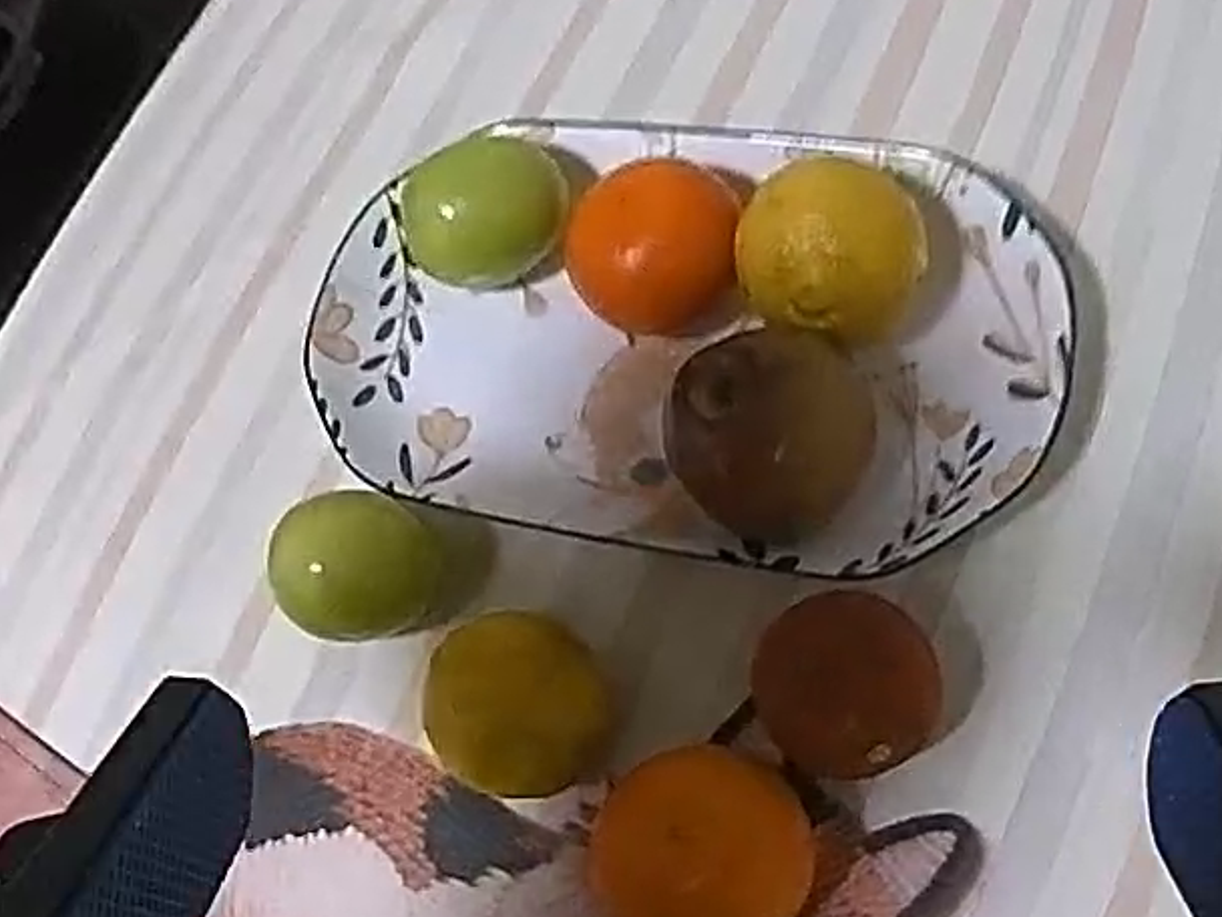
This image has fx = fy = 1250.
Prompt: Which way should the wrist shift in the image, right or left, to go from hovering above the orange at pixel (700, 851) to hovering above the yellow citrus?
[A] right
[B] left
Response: [B] left

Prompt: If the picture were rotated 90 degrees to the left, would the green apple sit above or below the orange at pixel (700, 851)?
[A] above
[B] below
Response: [B] below

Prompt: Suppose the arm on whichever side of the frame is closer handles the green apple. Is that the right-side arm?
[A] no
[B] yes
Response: [A] no

